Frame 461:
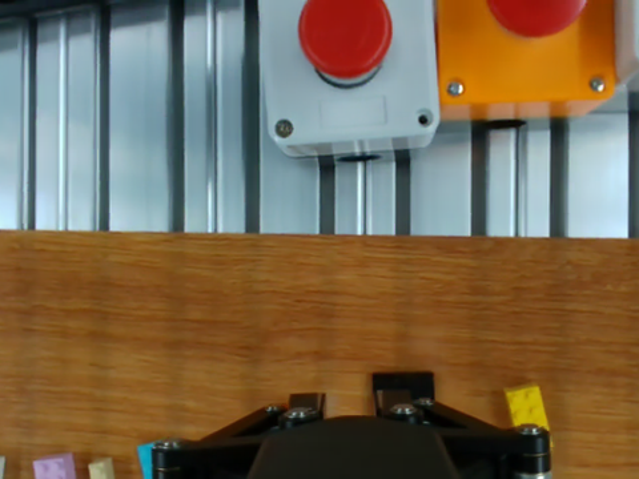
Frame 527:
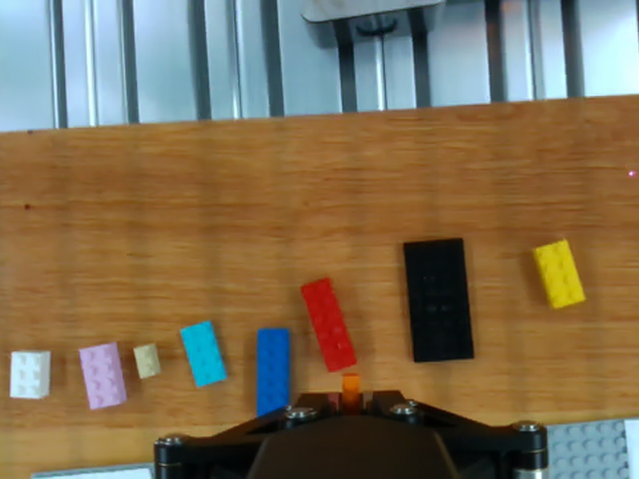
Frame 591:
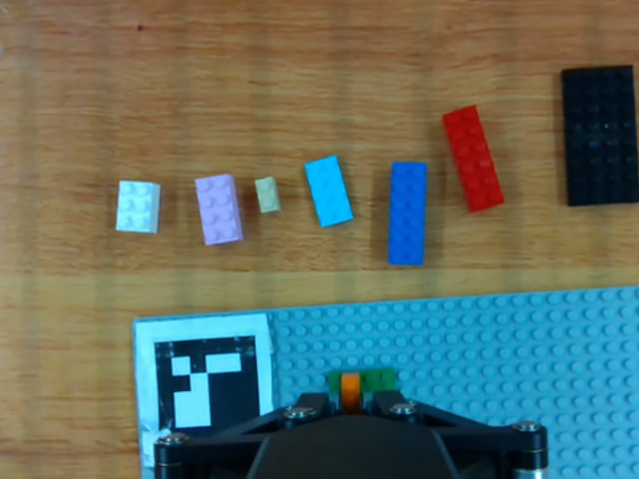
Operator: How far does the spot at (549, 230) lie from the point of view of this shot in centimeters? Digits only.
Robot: 27.8
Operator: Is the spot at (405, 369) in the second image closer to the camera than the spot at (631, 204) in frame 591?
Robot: No
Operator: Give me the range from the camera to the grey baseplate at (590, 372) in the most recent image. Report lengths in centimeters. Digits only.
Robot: 27.2
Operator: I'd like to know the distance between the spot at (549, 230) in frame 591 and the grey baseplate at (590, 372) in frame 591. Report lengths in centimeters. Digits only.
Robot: 6.9
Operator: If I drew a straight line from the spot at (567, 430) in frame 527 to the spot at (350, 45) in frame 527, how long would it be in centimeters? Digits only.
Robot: 23.5
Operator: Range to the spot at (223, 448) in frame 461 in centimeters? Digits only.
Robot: 12.6
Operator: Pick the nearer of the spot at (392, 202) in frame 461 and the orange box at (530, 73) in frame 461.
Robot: orange box at (530, 73) in frame 461
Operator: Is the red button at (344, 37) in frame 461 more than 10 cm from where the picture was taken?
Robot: Yes
